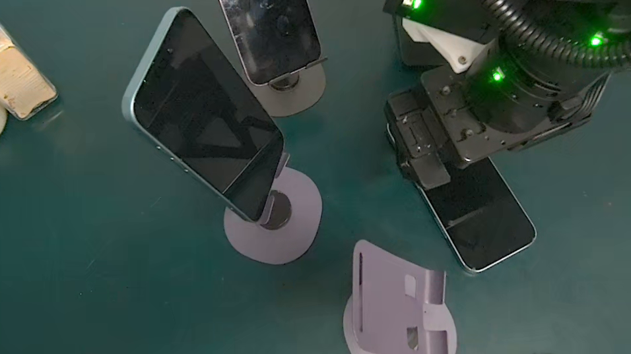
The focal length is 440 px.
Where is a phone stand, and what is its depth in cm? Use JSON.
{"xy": [272, 240], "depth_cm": 37.7}
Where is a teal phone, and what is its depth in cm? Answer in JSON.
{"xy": [188, 103], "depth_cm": 24.8}
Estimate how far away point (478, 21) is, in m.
0.21
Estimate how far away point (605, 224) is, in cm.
38.1
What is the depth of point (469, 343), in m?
0.34
